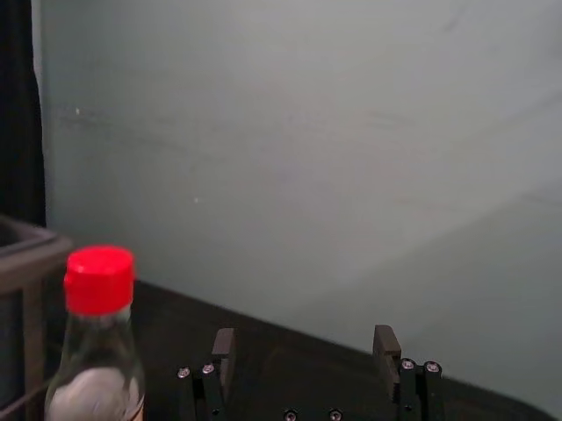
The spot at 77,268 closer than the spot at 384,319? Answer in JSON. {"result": true}
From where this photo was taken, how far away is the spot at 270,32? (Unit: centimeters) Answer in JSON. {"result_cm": 64.4}
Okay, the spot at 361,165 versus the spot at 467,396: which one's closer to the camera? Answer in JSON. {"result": "spot at 467,396"}
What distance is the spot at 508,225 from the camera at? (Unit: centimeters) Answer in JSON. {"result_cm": 61.5}
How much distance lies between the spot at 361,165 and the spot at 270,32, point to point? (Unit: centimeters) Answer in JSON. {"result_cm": 30.1}
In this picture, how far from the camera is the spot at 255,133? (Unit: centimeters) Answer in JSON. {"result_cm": 69.5}
